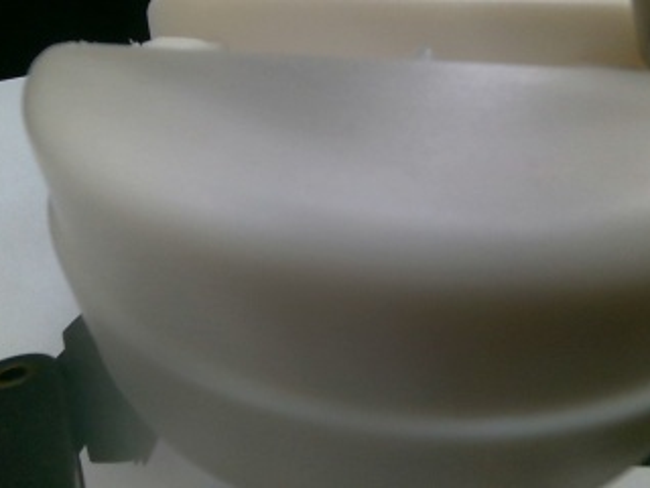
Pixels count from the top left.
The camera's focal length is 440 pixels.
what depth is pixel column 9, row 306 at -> 16.7 cm
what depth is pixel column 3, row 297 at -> 17.0 cm
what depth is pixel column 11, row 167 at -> 24.8 cm
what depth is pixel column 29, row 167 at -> 24.9 cm
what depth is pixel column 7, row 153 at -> 26.0 cm
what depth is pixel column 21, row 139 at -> 27.6 cm
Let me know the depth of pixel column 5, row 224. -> 20.6 cm
